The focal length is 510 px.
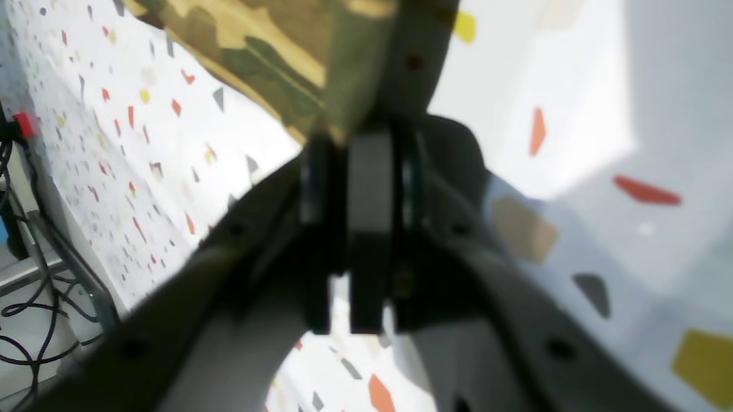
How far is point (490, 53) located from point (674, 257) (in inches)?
1.65

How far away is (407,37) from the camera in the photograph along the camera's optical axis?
0.298 feet

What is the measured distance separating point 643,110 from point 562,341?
0.03 meters

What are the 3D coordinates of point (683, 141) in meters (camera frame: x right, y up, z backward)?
(0.043, 0.009, -0.069)

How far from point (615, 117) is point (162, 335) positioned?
0.07m

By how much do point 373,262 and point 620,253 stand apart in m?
0.04

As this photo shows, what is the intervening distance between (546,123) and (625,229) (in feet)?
0.07

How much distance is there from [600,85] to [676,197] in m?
0.02

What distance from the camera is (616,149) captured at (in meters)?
0.07

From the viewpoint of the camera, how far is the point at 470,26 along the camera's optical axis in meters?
0.08

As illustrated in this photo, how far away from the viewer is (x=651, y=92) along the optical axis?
0.226 feet

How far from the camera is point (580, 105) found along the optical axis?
0.252ft

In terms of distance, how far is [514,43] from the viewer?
80 mm

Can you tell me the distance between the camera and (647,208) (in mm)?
76

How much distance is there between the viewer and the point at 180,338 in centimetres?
6.5

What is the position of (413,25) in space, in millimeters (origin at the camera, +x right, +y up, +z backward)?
(8, 32, -90)

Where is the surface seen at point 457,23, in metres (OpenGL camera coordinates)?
(0.015, 0.031, -0.086)

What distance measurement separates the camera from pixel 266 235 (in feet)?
0.28
